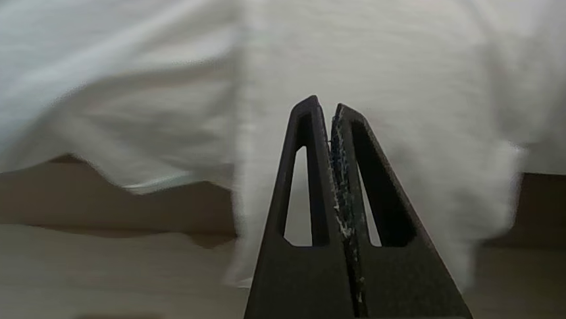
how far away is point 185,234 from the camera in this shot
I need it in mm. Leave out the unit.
901
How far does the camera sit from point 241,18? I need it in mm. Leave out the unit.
410
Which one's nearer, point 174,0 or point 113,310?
point 174,0
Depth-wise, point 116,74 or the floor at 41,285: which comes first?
point 116,74
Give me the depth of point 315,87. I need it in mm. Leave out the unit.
380
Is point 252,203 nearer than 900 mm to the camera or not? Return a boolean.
true
